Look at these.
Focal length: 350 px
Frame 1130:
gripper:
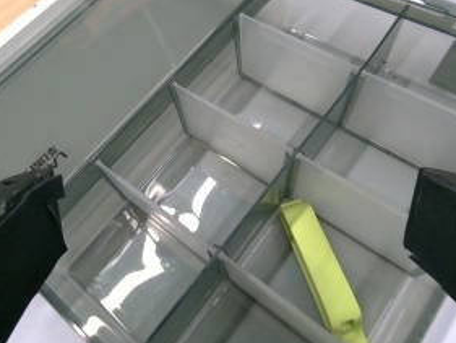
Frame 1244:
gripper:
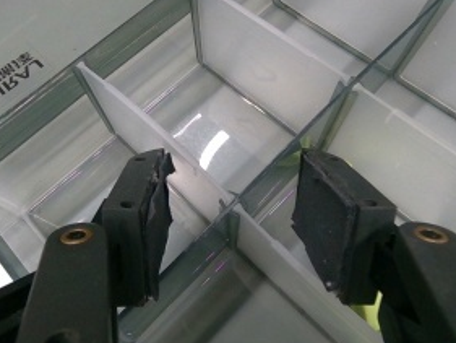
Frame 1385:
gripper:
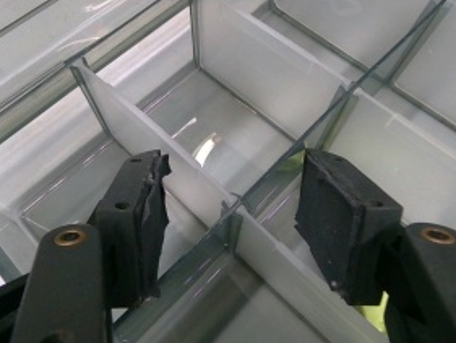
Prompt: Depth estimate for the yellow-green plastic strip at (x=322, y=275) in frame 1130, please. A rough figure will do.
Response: Approx. 14 centimetres

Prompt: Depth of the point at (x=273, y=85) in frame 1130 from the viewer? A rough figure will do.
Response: Approx. 20 centimetres

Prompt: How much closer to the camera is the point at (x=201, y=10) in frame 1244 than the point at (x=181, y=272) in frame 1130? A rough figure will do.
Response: 4 centimetres

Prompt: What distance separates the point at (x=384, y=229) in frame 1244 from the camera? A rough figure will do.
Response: Approx. 7 centimetres

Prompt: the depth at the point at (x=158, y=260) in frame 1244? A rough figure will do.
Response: Approx. 8 centimetres

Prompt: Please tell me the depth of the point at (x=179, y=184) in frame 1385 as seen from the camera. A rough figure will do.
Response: Approx. 11 centimetres

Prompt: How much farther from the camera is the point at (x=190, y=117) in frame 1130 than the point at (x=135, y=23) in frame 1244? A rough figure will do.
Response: 6 centimetres

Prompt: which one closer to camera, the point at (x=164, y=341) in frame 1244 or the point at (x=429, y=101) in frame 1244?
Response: The point at (x=164, y=341) in frame 1244

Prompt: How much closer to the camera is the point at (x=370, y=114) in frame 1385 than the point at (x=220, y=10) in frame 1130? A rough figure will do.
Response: 14 centimetres

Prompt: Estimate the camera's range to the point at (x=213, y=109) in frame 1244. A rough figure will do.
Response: Approx. 15 centimetres

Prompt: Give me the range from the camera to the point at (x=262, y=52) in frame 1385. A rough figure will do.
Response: Approx. 12 centimetres

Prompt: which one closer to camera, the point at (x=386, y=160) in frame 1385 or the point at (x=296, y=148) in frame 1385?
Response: The point at (x=296, y=148) in frame 1385

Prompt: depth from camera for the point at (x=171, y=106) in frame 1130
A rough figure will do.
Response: Approx. 20 centimetres

